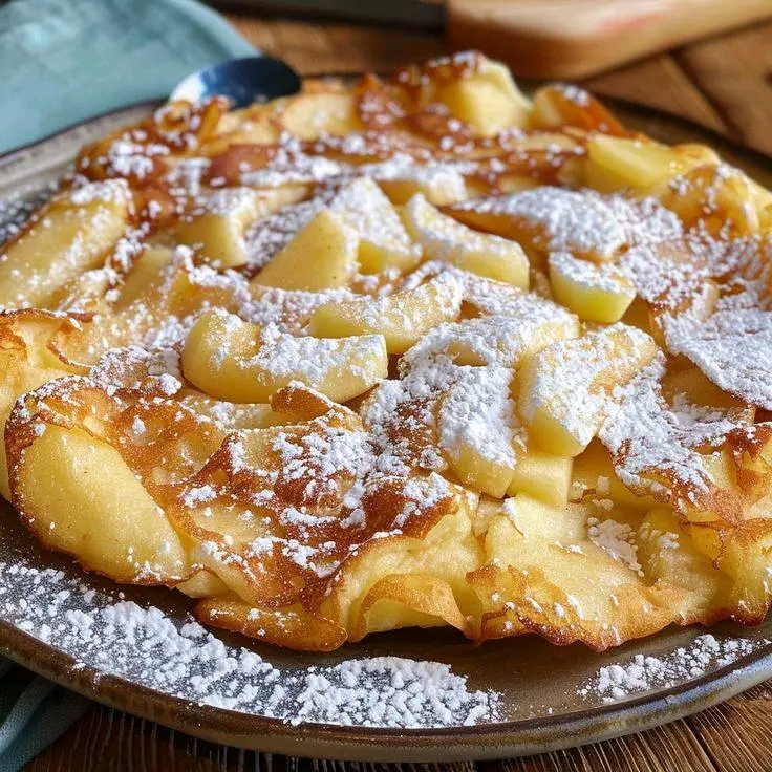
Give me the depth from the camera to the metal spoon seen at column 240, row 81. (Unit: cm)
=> 62.7
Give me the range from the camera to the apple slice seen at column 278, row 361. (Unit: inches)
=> 17.4
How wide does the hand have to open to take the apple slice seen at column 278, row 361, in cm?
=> 1.9
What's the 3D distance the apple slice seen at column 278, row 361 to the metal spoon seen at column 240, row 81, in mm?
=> 220
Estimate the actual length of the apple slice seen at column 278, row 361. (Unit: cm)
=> 5.7
